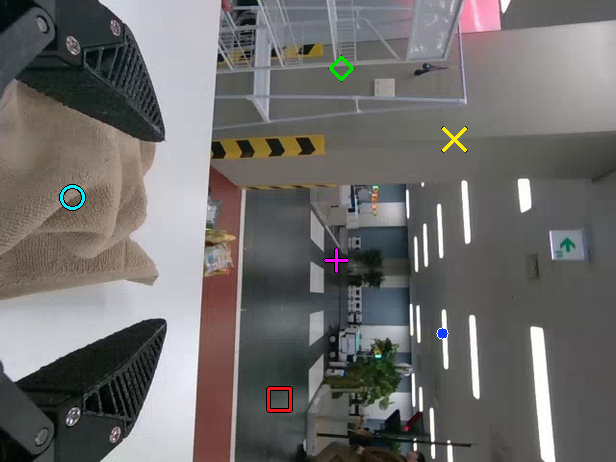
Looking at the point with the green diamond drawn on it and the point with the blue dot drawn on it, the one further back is the point with the blue dot drawn on it.
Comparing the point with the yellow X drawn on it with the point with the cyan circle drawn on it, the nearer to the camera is the point with the cyan circle drawn on it.
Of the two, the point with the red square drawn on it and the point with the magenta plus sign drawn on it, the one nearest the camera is the point with the red square drawn on it.
